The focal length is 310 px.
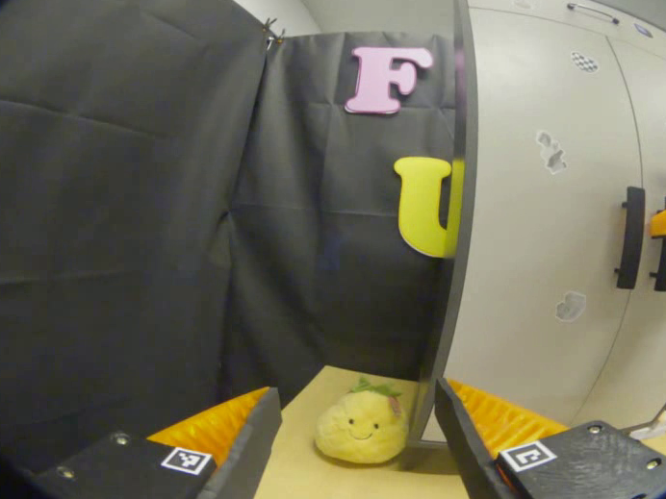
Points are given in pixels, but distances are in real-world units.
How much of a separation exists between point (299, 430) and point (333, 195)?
72.6 centimetres

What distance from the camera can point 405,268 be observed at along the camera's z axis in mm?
859

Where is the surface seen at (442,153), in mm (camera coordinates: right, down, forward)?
(318, -318, 819)

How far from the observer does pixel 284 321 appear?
0.97 m

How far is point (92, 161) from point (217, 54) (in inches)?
22.81

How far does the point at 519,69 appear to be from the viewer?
0.30 m

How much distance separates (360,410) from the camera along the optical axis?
1.612 feet

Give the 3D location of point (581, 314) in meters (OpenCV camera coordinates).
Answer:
(0.326, 0.105, 0.302)

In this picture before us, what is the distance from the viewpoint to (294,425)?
0.59m

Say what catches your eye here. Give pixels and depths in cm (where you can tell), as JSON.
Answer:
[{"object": "yellow plush toy", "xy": [363, 427], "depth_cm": 46.6}, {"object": "handle", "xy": [592, 10]}, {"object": "pale grey shoe cabinet", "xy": [537, 288], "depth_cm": 32.6}]

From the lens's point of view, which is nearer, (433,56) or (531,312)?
(531,312)

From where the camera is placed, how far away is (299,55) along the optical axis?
934mm

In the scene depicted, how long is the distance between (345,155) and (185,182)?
1.575 feet

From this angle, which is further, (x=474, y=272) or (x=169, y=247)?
(x=169, y=247)

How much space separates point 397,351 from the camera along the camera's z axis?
0.89m

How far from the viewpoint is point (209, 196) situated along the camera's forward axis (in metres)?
0.83

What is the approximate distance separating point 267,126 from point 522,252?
878 millimetres

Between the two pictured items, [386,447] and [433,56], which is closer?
[386,447]
